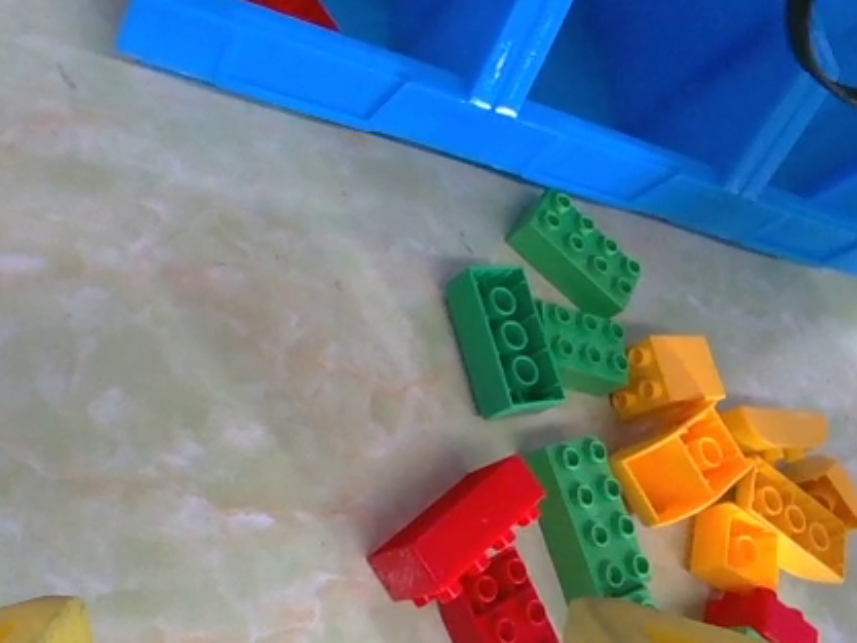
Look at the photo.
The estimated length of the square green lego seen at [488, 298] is 6.6 cm.
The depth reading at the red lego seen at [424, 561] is 27.1 cm.
